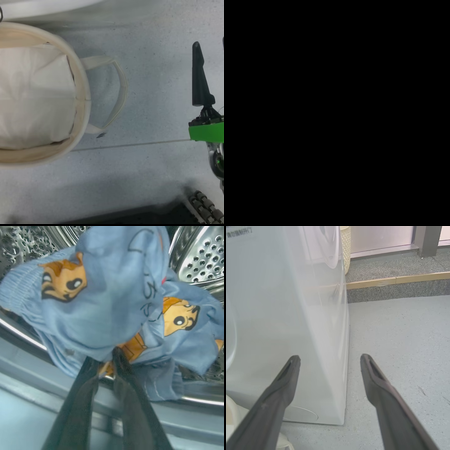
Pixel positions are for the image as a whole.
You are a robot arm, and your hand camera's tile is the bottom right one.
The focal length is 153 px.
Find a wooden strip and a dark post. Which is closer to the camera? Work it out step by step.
Wooden strip: pixel (443, 275), depth ~ 68.7 cm
Dark post: pixel (427, 240), depth ~ 79.2 cm
Compare the depths: 68.7 < 79.2
Answer: wooden strip
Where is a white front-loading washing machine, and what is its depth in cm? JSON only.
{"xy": [271, 319], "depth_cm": 15.7}
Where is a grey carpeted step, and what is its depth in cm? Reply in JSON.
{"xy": [443, 257], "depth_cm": 79.6}
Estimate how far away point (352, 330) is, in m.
0.666
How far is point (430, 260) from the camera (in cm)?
79.1
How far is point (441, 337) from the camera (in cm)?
56.1
